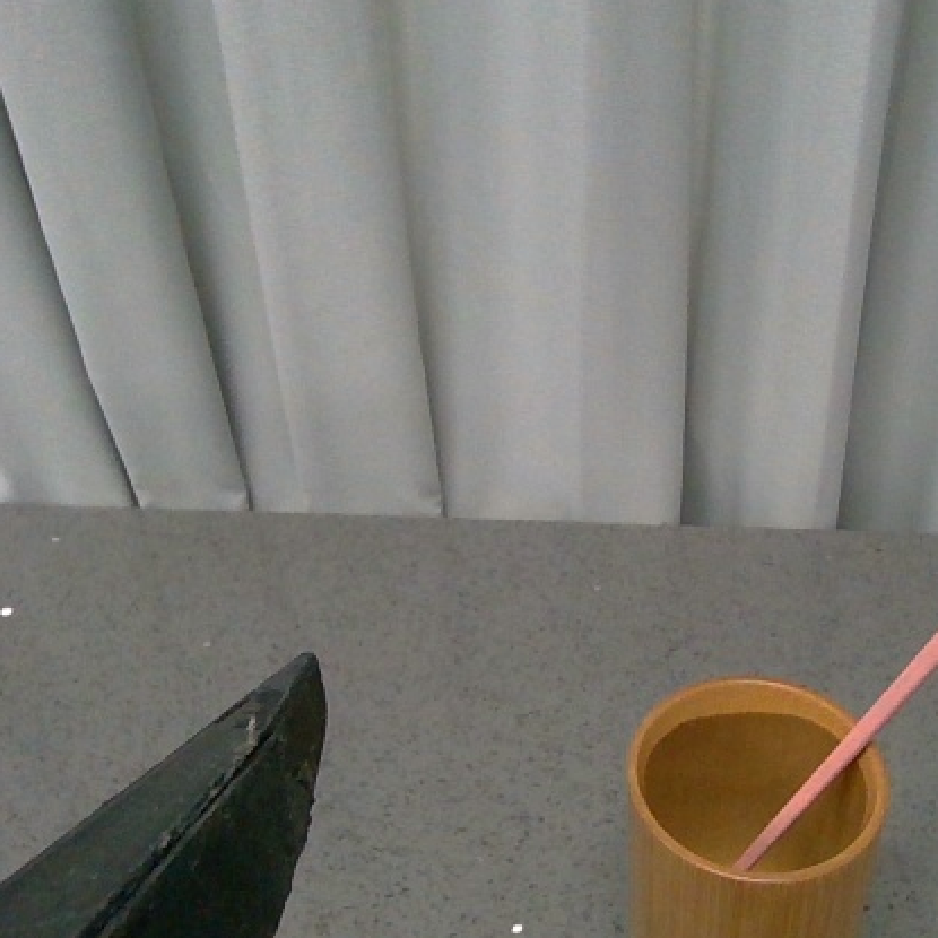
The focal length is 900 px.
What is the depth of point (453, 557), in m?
0.603
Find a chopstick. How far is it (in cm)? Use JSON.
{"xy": [909, 683], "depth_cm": 27.5}
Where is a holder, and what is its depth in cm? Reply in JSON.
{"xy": [753, 898], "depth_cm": 26.2}
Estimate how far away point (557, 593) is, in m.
0.570
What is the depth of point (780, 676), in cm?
50.7
